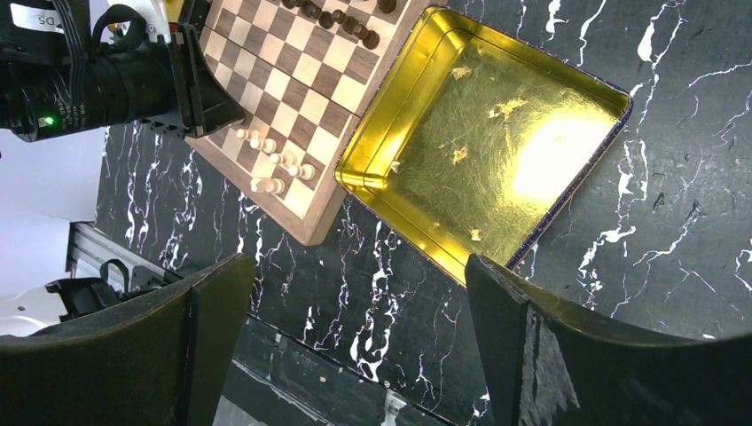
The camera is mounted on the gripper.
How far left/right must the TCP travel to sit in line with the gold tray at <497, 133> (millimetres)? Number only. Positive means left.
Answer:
-111
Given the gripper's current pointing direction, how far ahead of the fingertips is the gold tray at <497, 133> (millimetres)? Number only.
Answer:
177
